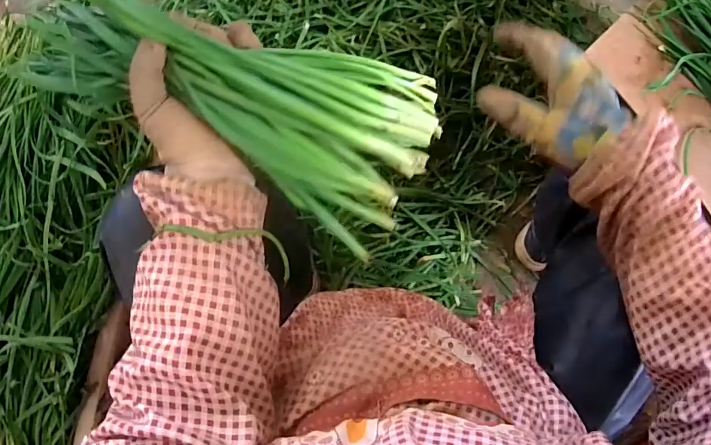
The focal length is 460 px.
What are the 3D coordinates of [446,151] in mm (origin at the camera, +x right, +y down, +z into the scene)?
(162, -125, 806)

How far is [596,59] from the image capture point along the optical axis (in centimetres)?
41.2

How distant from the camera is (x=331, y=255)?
0.80 meters

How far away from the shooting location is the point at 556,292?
16.17 inches

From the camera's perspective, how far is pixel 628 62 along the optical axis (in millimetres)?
412

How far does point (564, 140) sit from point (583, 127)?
17 millimetres

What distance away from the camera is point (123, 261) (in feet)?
1.21

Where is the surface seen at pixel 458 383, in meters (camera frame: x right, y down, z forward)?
(0.078, 0.119, 0.324)

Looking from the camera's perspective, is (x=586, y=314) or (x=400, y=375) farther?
(x=586, y=314)

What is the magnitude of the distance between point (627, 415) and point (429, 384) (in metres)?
0.21

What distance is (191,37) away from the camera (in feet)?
0.92

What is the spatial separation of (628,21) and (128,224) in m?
0.56

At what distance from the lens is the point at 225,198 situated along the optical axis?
30.4 cm

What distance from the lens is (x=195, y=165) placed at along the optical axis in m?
0.32

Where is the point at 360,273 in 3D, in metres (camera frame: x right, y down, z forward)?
(0.009, 0.087, 0.791)

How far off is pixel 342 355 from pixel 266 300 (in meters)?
0.07

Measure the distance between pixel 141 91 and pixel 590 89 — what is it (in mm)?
316

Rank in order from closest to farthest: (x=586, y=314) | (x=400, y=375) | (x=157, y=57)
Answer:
(x=157, y=57)
(x=400, y=375)
(x=586, y=314)

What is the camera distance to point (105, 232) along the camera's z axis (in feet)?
1.26

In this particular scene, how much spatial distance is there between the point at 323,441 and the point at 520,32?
32.2cm

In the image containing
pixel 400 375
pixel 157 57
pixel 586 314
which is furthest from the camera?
pixel 586 314

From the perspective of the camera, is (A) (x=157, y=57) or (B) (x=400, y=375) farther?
(B) (x=400, y=375)
